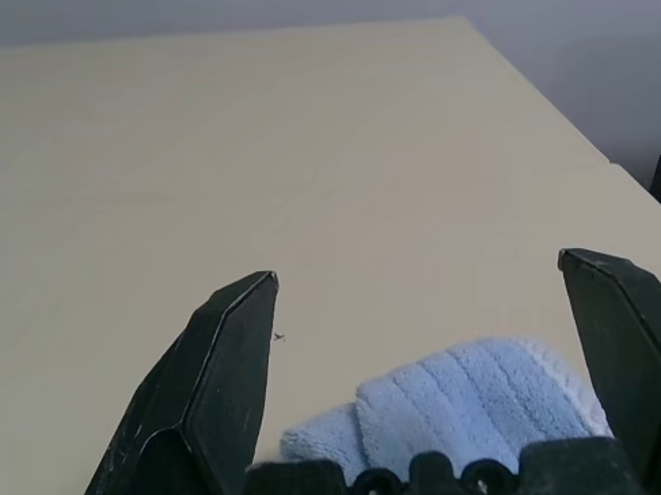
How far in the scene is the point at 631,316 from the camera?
0.09 m

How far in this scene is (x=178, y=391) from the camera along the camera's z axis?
8.3cm

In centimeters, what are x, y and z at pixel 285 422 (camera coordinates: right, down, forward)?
(-2.0, 7.8, 24.1)

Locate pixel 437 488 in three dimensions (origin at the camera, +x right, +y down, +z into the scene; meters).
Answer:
(0.012, 0.028, 0.061)

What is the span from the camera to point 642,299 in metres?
0.09

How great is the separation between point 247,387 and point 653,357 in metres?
0.07

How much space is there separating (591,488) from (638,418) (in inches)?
1.44

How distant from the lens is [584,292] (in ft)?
0.36

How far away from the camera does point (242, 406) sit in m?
0.10

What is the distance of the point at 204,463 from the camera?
0.267ft

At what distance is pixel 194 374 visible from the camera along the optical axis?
86mm

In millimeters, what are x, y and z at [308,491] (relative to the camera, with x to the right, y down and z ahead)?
(-3, 29, 64)

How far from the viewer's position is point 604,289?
10.0cm

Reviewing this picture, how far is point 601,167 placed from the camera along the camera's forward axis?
1.602 ft

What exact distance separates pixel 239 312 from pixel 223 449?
27 millimetres
